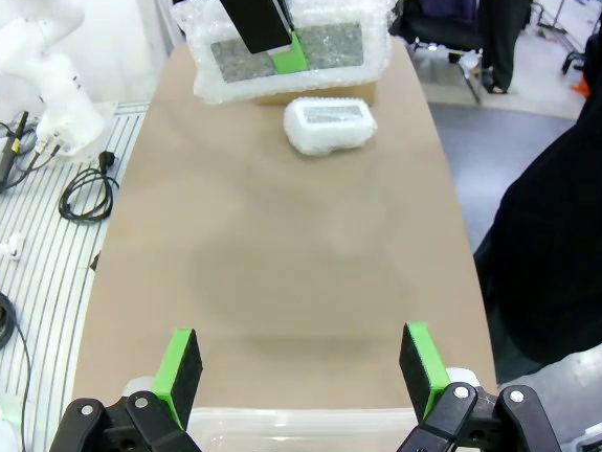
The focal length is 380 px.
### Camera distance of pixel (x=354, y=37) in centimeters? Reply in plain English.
The camera sees pixel (x=354, y=37) at a depth of 24.1 centimetres.

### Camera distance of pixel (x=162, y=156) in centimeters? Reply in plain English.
The camera sees pixel (x=162, y=156) at a depth of 67.8 centimetres.

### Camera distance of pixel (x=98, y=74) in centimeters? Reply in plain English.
The camera sees pixel (x=98, y=74) at a depth of 180.7 centimetres.

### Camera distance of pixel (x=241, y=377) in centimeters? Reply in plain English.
The camera sees pixel (x=241, y=377) at a depth of 46.5 centimetres.

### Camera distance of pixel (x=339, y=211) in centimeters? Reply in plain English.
The camera sees pixel (x=339, y=211) at a depth of 60.5 centimetres.

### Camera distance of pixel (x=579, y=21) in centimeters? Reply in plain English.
The camera sees pixel (x=579, y=21) at a depth of 303.5 centimetres.

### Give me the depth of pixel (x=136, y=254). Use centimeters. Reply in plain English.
From the viewpoint of this photo, pixel (x=136, y=254) is 56.4 centimetres away.

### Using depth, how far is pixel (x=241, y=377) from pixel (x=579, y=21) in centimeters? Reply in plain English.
A straight line from pixel (x=241, y=377) to pixel (x=579, y=21) would be 485.2 centimetres long.

